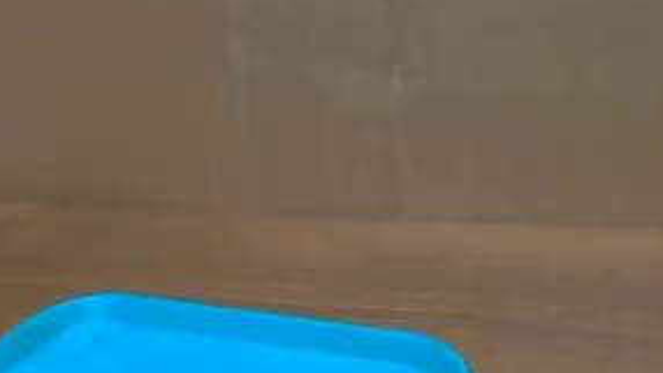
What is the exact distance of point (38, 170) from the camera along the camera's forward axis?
786mm

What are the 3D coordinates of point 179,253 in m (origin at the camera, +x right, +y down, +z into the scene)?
(-0.129, 0.058, 0.643)

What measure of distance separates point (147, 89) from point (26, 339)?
29.0cm

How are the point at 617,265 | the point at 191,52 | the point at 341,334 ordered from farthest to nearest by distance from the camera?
the point at 191,52 > the point at 617,265 > the point at 341,334

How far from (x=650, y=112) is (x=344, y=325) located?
30.2 cm

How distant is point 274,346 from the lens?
0.480m

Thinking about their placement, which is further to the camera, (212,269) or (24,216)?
(24,216)

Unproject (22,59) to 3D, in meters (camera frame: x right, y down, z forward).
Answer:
(-0.301, -0.123, 0.747)

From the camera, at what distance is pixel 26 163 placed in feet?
2.586

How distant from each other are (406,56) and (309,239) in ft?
0.571

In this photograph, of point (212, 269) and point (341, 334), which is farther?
point (212, 269)

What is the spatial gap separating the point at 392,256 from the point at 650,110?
230 millimetres

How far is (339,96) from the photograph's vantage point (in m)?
0.658

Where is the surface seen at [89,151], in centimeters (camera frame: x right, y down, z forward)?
(-24.1, -3.4, 75.8)

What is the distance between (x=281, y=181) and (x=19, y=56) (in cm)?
28.8

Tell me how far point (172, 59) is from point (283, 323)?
316 mm

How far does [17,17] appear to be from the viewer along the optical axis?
0.732 m

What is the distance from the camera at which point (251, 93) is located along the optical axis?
0.683m

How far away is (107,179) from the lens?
76.3cm

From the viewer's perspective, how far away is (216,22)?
67.0 cm

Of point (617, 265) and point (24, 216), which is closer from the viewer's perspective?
point (617, 265)

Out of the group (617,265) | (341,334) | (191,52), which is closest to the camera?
(341,334)

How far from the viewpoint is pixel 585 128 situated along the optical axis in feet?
1.977
